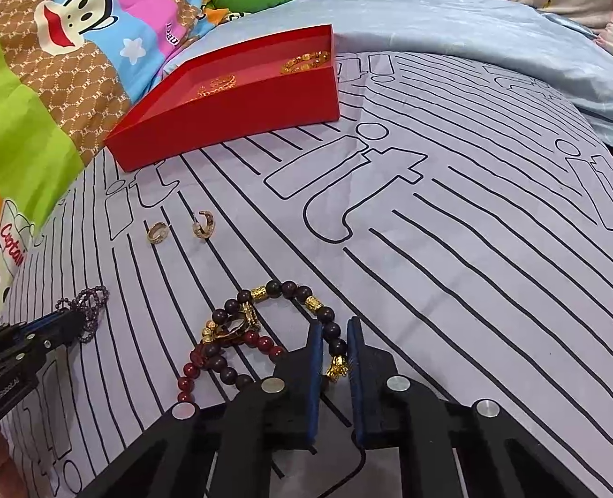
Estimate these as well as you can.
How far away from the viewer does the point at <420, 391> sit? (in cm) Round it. 7
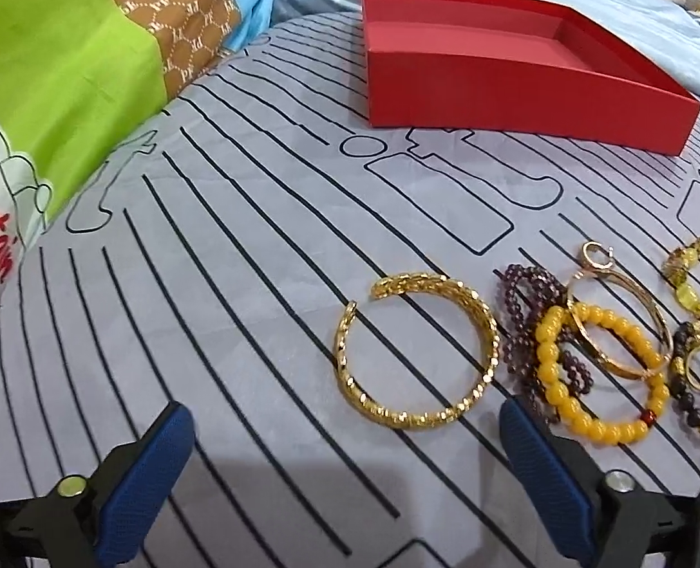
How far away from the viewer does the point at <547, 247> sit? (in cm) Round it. 16
